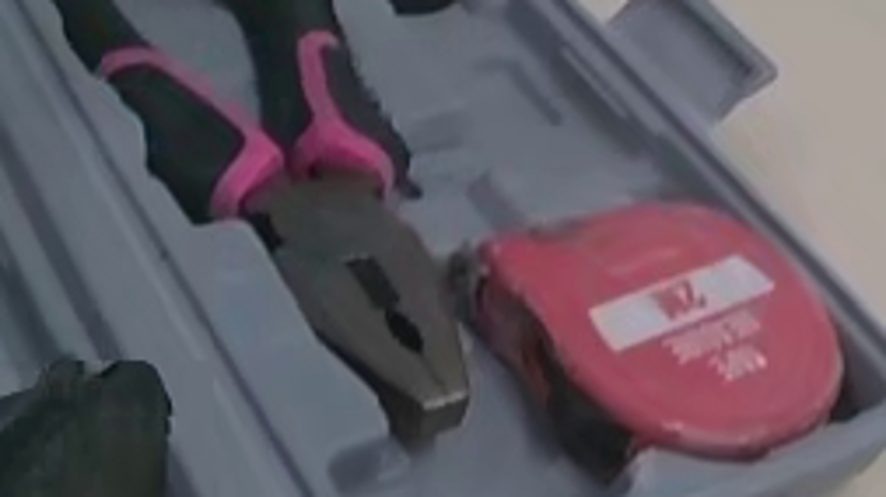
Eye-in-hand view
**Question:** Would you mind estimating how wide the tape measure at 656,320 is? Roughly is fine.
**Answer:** Somewhere near 0.06 m.

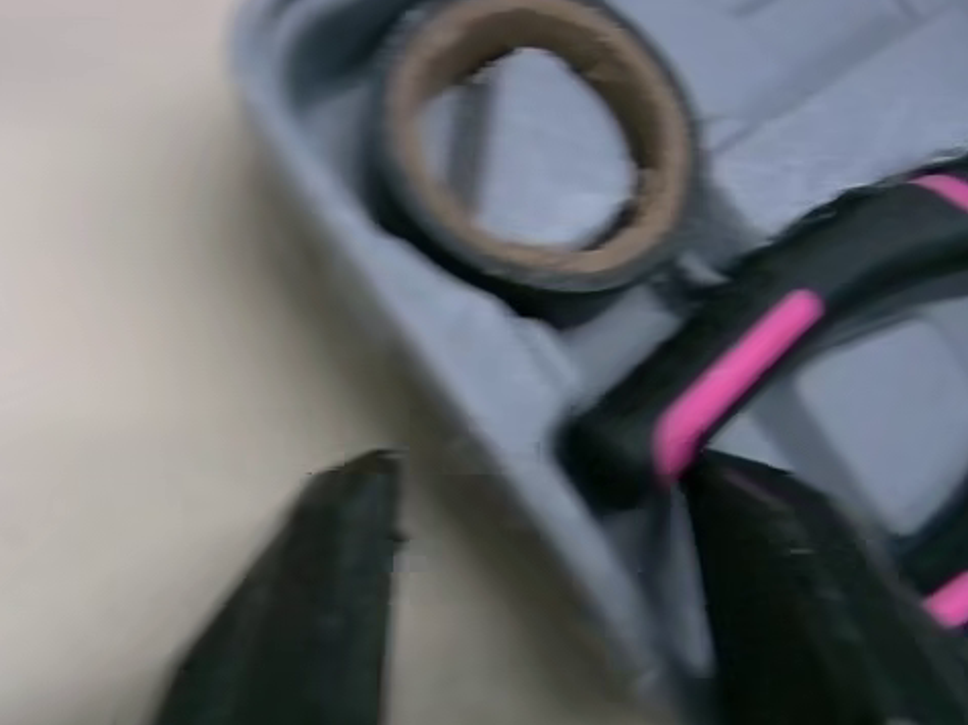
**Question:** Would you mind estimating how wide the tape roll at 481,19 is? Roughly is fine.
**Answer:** Somewhere near 0.04 m.

